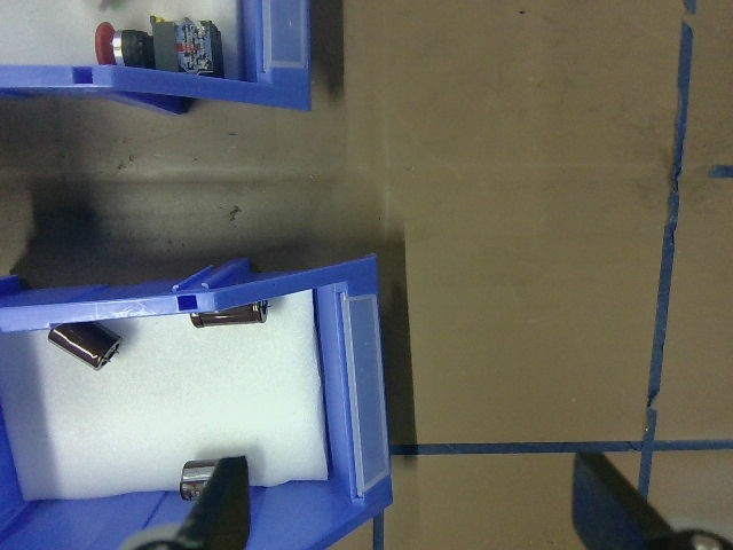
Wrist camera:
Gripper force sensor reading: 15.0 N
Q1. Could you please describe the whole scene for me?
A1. Two blue plastic bins with white lining sit on a brown surface marked with strips of blue tape. The lower bin holds a few dark cylindrical parts, and the upper one holds a component with a red button-like cap. Two dark gripper fingers reach in from the bottom edge of the photo.

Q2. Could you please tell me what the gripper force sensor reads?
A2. It reads 15.0 N.

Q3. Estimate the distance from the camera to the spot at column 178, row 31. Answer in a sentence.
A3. The camera is separated from the spot at column 178, row 31 by 35.4 cm.

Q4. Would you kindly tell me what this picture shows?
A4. It shows a gripper's view of blue plastic bins holding small components on a brown surface with blue tape lines.

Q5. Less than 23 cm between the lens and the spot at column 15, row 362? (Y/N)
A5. N.

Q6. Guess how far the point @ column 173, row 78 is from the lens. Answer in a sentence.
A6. Measured from the camera, the point @ column 173, row 78 is 28.5 cm away.

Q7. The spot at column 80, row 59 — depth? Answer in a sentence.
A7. From the lens, the spot at column 80, row 59 is about 39.3 cm away.

